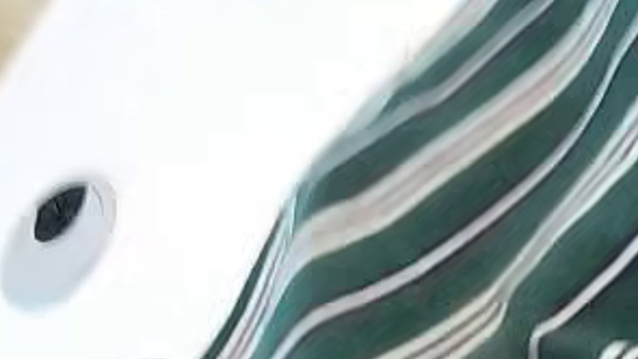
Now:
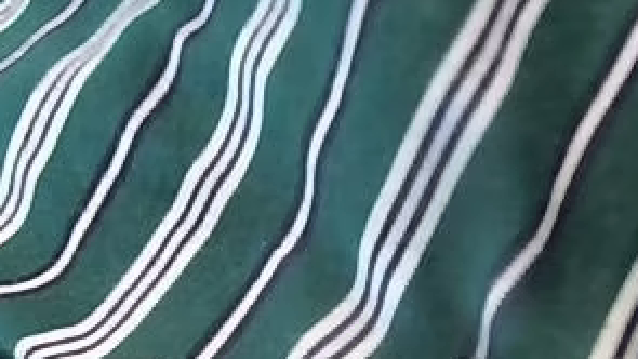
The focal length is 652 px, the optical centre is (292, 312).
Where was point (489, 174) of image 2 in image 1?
moved
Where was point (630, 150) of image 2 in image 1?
moved
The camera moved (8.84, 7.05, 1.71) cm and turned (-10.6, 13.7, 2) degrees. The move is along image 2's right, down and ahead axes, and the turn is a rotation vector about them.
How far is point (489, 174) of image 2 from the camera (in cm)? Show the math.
Same point in image 1: it moved, so can't triangulate
Depth ~ 9.2 cm
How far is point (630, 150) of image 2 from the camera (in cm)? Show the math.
Same point in image 1: it moved, so can't triangulate
Depth ~ 8.3 cm
